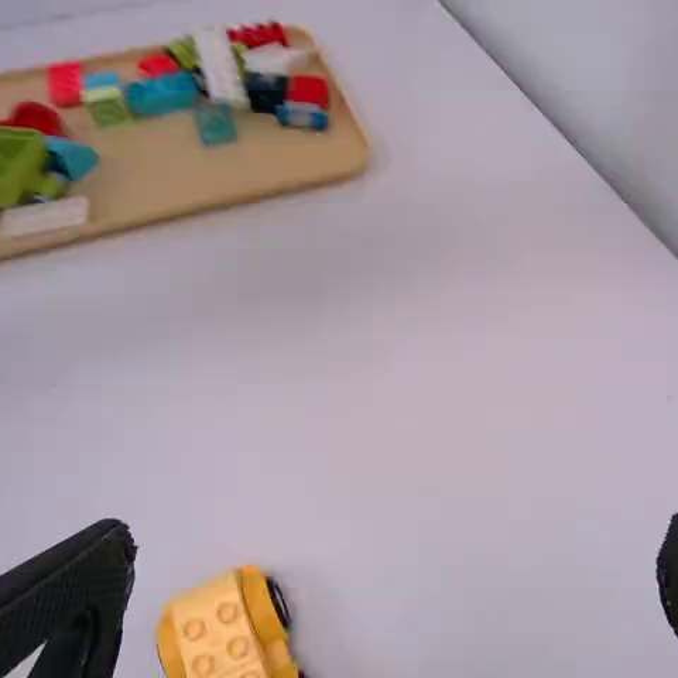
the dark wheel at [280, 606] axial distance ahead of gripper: 12 cm.
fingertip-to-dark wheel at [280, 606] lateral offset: Left 6 cm.
